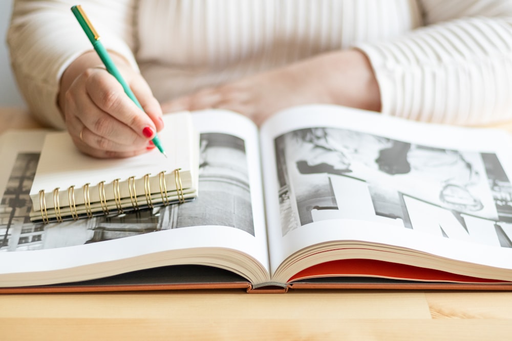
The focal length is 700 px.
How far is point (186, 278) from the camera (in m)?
0.421
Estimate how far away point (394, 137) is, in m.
0.512
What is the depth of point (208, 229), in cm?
42.3
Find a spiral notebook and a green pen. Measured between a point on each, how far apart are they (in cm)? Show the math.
Spiral notebook: at (114, 178), depth ≈ 44.8 cm
Green pen: at (108, 61), depth ≈ 45.1 cm
Gap across the image ≈ 7.6 cm
Depth gap = 45.1 − 44.8 = 0.3 cm
Straight-line distance = √(gap across the image² + depth gap²) = √(7.6² + 0.3²) = 7.6 cm
